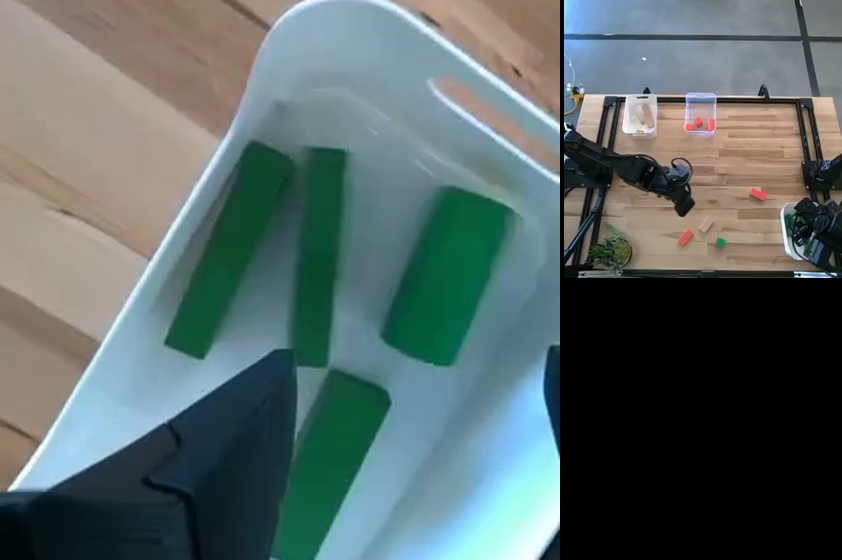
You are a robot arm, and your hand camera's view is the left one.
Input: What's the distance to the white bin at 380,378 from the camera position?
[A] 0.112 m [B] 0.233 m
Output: B
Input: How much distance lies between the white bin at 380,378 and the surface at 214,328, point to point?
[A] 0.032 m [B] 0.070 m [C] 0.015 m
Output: B
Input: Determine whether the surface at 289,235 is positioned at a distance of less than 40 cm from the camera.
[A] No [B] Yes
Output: B
